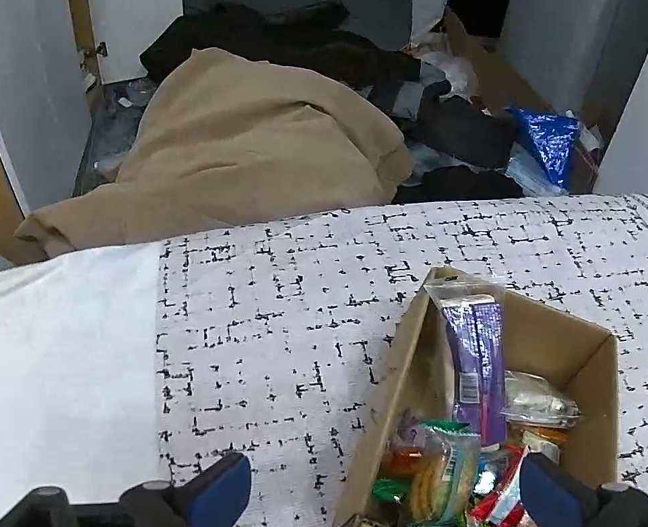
[request] If you measured from the camera, how much farther would the spot at pixel (616, 87) be than the spot at pixel (488, 410)?
(A) 205 mm
(B) 970 mm
(C) 446 mm
[reply] (B)
[request] For this image, is the spot at pixel (384, 17) less than 3000 mm away from the camera?
(A) Yes
(B) No
[reply] (A)
[request] Can you see whether the spot at pixel (249, 25) or the spot at pixel (167, 81) is farther from the camera?
(A) the spot at pixel (249, 25)
(B) the spot at pixel (167, 81)
[reply] (A)
